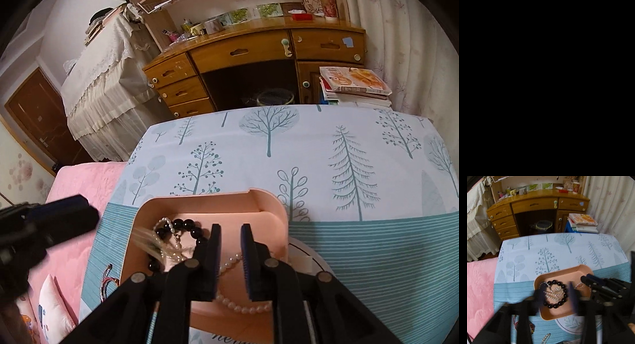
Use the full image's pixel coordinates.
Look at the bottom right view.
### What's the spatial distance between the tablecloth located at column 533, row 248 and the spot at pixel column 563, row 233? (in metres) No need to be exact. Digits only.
0.16

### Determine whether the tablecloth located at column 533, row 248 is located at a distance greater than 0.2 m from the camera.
yes

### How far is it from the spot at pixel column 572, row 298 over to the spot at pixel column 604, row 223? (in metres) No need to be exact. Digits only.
0.77

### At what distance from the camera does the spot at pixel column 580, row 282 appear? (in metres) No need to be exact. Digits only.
0.24

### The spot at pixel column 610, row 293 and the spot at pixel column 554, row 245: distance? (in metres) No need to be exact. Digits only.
0.27

